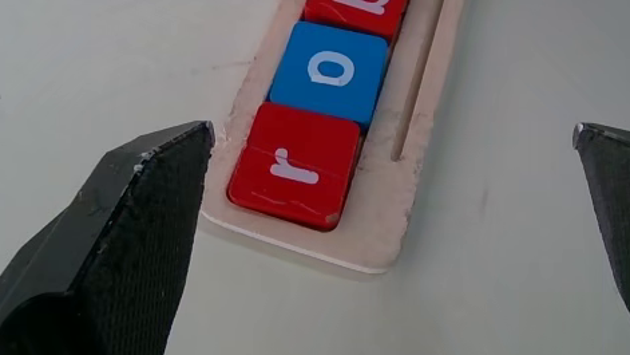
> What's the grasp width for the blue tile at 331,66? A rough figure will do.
My estimate is 3 cm.
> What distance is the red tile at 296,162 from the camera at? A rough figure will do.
Looks like 15 cm.
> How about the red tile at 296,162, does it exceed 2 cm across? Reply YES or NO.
YES.
